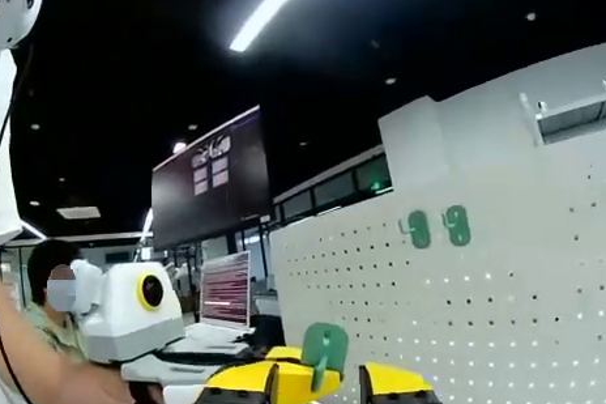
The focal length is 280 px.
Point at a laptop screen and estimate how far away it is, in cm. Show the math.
Pixel: (226, 293)
Endpoints: (225, 256), (225, 322)
Size in pixels = 322 - 256 = 66 px
True size: about 22.6 cm
Depth = focal length * true size / size in pixels = 280 * 22.6 / 66 = 95.9 cm
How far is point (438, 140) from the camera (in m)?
2.528
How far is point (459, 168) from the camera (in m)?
2.530
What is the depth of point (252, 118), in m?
0.744
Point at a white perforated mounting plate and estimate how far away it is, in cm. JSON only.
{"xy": [533, 306], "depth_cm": 20.5}
